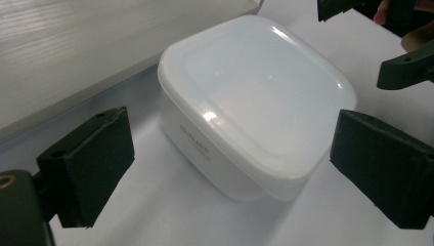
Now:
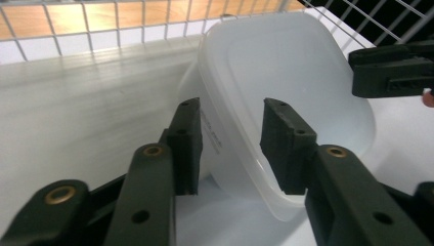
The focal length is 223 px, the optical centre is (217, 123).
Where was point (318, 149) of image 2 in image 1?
on the gripper
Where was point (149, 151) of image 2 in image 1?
on the gripper
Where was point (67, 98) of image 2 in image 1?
out of view
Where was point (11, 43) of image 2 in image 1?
out of view
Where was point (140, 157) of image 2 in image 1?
on the gripper
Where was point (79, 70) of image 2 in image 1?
out of view
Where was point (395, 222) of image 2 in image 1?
on the gripper
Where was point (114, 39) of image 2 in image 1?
out of view
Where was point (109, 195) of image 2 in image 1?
on the gripper
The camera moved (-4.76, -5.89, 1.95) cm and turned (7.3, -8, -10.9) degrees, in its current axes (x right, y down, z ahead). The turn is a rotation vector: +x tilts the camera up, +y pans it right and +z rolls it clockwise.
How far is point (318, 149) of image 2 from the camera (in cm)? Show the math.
Same point in image 1: it moves with the camera, so can't triangulate
Depth by eye ≈ 7.5 cm
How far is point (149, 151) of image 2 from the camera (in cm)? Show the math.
Same point in image 1: it moves with the camera, so can't triangulate
Depth by eye ≈ 7.7 cm
